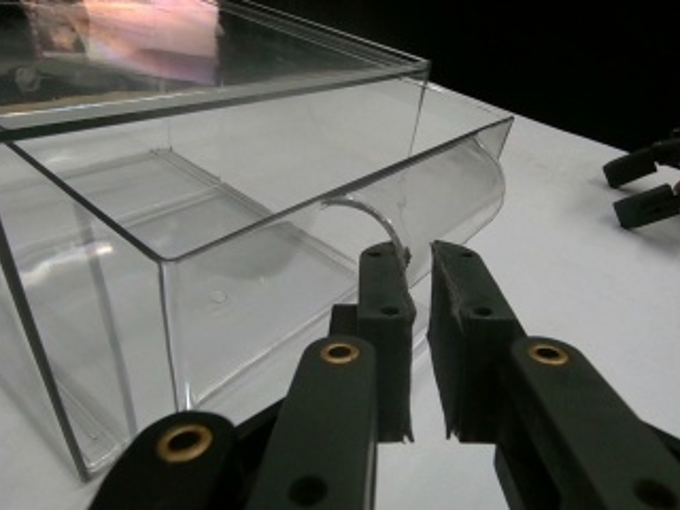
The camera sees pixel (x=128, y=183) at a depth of 11 inches.
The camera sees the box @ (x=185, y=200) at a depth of 11 inches.
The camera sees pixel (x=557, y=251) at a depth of 12 inches.
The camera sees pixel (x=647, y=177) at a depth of 17 inches.
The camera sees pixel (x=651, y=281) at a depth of 11 inches.
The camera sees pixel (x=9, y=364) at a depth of 7 inches.
